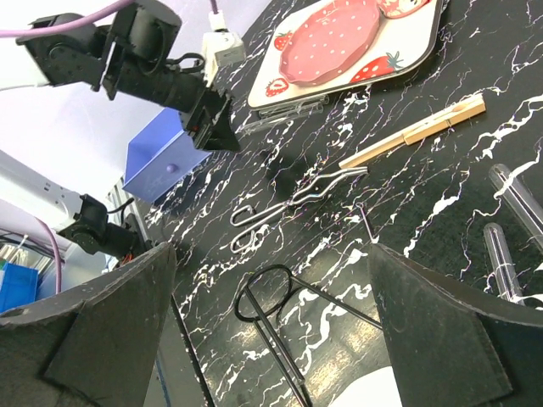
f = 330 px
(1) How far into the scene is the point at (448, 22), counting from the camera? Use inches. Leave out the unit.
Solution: 17.9
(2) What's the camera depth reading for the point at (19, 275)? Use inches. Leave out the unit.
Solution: 37.0
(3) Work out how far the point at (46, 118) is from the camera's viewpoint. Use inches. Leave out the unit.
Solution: 30.8
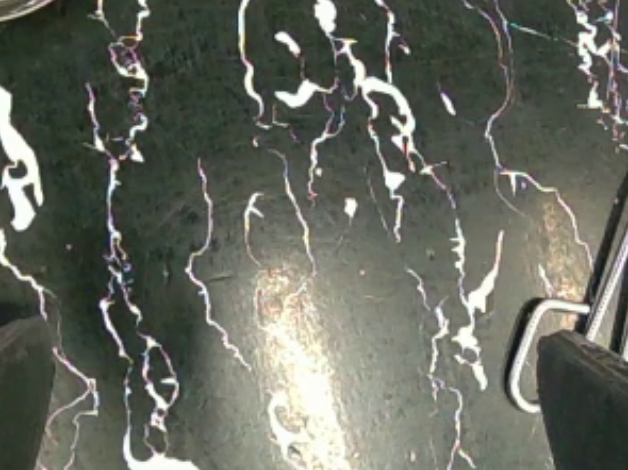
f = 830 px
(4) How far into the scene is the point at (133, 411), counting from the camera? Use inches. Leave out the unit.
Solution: 11.8
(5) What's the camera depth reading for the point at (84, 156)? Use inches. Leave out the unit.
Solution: 11.9
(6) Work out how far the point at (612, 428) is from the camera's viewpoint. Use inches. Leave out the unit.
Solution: 4.6
